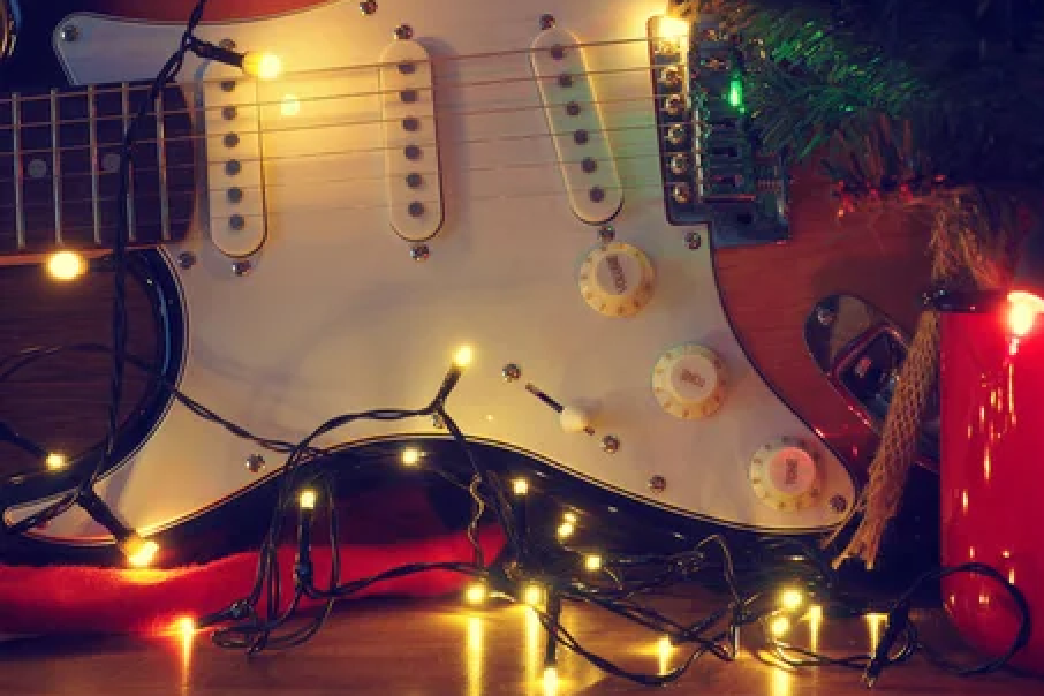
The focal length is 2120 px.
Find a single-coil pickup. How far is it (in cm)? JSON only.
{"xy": [411, 141], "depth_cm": 71.3}
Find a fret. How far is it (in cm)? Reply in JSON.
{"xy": [17, 174], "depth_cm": 73.4}
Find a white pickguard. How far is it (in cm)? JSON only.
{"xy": [478, 261], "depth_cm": 70.8}
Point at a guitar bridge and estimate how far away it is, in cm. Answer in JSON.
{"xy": [713, 137], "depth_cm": 68.5}
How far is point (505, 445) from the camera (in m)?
0.699
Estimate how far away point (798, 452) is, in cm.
67.5
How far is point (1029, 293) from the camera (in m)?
0.580
